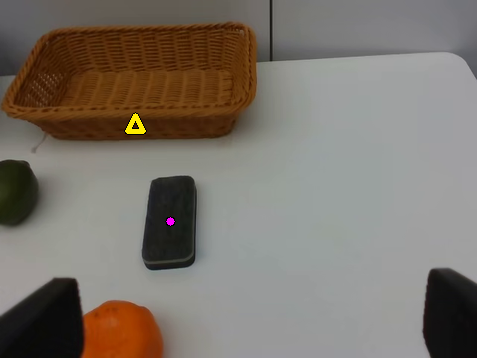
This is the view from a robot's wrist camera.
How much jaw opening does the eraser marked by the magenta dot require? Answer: 5.0 cm wide.
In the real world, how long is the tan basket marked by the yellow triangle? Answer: 29.3 cm or so.
